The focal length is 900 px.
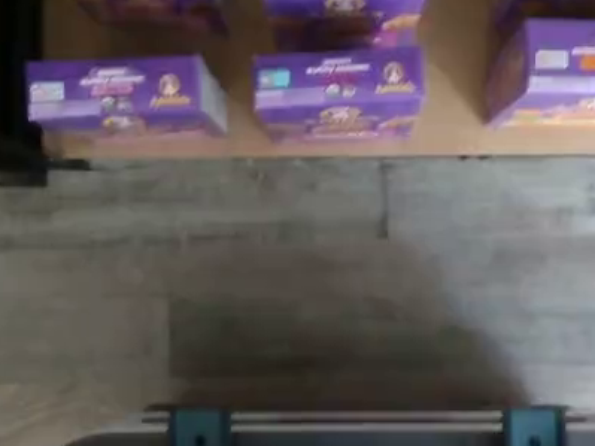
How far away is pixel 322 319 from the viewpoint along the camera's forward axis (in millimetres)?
1013

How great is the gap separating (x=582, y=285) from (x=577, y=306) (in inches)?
0.94

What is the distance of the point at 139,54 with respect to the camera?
0.95 metres

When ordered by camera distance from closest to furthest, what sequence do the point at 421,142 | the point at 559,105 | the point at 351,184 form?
the point at 559,105 < the point at 421,142 < the point at 351,184

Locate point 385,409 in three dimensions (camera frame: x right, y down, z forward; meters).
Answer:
(0.098, 0.208, 1.004)

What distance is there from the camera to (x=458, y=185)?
1010 mm

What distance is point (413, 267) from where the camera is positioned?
1009 millimetres

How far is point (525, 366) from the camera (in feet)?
3.27

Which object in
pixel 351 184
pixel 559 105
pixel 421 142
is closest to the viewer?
pixel 559 105

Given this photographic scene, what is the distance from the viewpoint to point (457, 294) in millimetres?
1005

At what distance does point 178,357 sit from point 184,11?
39.2 centimetres

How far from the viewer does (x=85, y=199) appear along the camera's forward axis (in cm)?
103.5

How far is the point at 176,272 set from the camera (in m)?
1.02

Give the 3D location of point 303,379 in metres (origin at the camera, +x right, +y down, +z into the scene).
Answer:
(0.007, 0.176, 1.012)

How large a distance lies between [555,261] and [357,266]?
8.78 inches

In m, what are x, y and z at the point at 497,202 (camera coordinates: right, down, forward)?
(0.226, -0.024, 1.007)

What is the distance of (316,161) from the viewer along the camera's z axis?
1.02 metres

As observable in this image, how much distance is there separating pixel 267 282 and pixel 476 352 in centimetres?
24.7

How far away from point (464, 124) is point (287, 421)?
392 mm

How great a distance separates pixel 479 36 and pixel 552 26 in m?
0.21

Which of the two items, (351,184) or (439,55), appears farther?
(351,184)

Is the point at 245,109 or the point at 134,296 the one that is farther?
the point at 134,296

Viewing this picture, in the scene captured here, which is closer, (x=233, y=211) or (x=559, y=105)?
(x=559, y=105)
